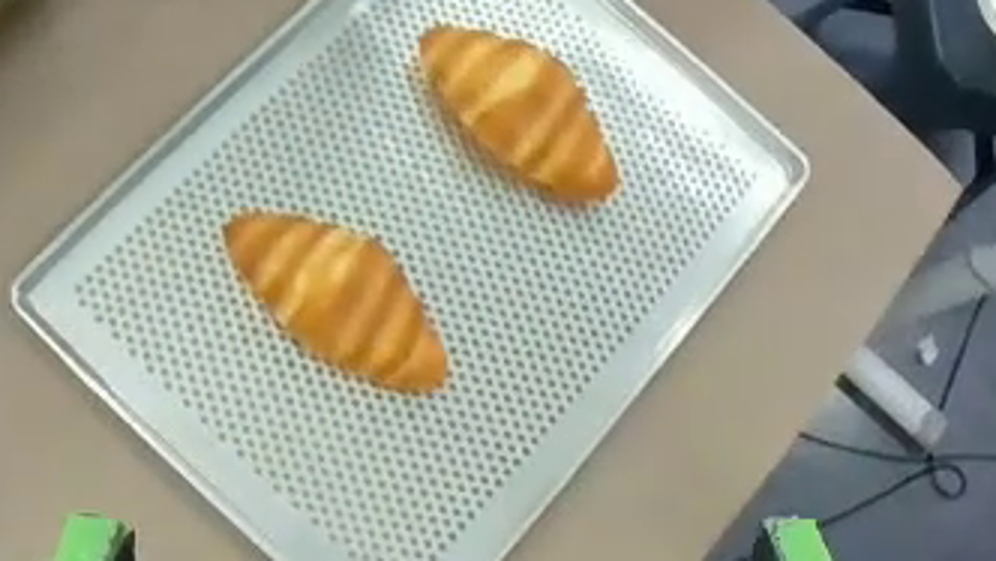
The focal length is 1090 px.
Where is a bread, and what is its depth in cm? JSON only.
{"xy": [334, 289], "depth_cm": 57.6}
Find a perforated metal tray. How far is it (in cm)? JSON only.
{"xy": [388, 499], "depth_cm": 59.8}
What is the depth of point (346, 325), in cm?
57.7
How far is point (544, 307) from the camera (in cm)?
64.1
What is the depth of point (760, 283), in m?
0.667
